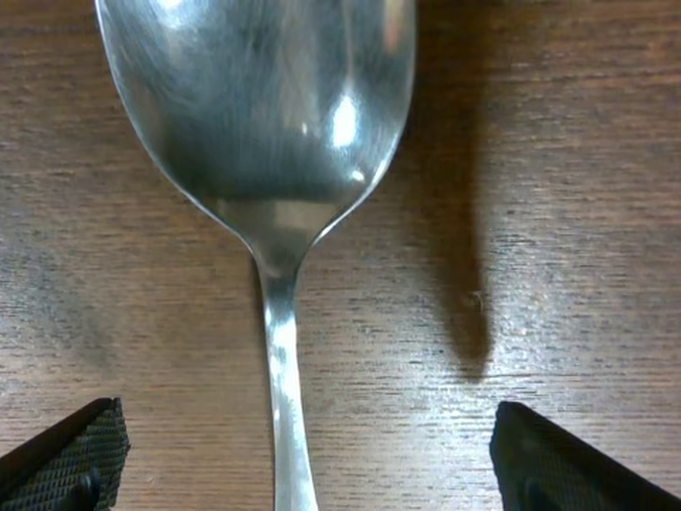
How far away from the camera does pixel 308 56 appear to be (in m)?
0.07

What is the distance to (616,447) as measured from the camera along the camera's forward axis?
0.386 ft

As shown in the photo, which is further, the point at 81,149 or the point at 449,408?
the point at 449,408

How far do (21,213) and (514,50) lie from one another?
0.09 meters

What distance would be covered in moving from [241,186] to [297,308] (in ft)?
0.10

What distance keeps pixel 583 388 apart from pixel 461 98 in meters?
0.07

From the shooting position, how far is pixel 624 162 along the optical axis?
0.267ft

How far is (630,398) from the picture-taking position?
10.9 centimetres

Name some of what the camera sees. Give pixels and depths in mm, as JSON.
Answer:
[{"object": "metal spoon", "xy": [258, 100], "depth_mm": 68}]

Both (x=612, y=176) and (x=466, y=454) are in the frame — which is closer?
(x=612, y=176)

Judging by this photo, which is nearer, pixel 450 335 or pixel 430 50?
pixel 430 50

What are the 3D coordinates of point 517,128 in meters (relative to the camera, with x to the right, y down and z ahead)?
(0.029, -0.021, 0.078)

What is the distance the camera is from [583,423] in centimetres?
11.3

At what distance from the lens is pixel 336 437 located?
0.373ft

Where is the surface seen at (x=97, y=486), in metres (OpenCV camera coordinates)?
(-0.045, 0.042, 0.081)

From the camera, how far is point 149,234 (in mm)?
85

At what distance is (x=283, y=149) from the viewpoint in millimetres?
72
